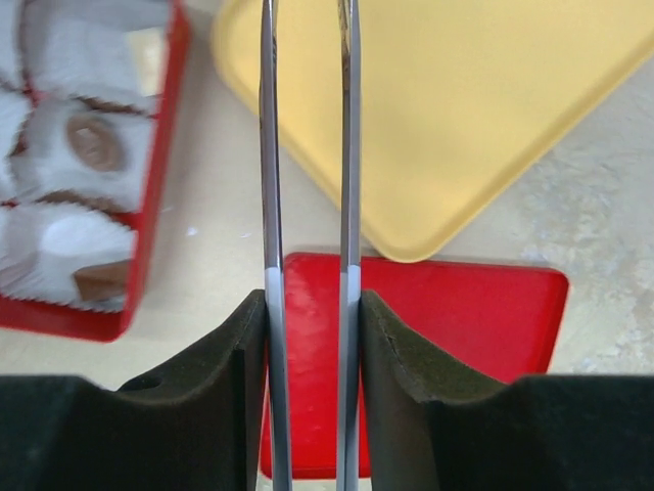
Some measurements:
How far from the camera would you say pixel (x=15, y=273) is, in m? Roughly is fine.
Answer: 0.28
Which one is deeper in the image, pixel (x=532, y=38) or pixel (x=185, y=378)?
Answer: pixel (x=532, y=38)
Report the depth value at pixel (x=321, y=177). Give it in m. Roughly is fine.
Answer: 0.31
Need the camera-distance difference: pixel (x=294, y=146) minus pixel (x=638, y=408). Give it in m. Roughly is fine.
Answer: 0.27
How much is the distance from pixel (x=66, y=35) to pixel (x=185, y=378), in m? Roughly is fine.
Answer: 0.26
